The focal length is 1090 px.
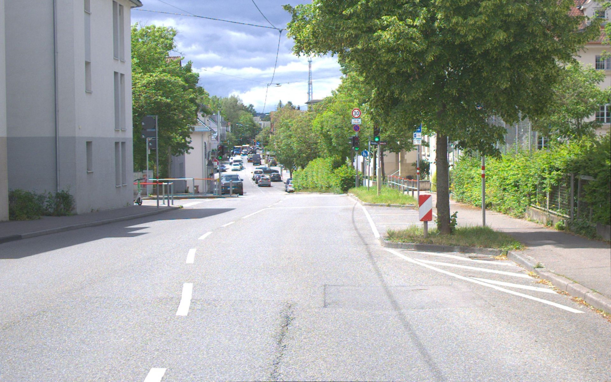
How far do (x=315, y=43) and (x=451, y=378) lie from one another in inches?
518

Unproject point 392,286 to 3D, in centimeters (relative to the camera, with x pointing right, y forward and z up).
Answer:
(118, 1442, -131)

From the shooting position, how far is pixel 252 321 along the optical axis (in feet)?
36.1

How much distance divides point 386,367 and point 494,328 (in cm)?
232

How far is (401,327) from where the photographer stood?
35.1ft

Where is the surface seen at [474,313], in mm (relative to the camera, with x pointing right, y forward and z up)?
(1846, 11770, -1353)

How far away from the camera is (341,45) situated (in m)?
21.3

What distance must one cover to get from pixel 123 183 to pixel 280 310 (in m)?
32.4

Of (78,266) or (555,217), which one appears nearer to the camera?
(78,266)

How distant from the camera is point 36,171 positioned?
37.7 meters

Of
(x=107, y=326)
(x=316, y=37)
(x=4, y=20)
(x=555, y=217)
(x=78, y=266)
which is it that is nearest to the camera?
(x=107, y=326)

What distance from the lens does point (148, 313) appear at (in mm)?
11576

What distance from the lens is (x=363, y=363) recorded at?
8.70 metres

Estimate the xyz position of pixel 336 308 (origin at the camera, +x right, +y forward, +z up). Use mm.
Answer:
(370, 12274, -1356)

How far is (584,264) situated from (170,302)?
672cm

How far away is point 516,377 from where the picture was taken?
8242 mm

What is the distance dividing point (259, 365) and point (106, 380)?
1.26 meters

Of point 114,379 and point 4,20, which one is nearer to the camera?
point 114,379

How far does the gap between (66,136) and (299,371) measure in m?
30.3

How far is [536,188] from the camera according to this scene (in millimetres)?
28235

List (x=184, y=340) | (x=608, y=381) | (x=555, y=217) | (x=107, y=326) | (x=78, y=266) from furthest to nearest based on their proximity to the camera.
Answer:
(x=555, y=217), (x=78, y=266), (x=107, y=326), (x=184, y=340), (x=608, y=381)

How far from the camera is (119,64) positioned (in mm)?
43123

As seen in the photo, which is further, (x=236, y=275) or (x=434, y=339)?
(x=236, y=275)
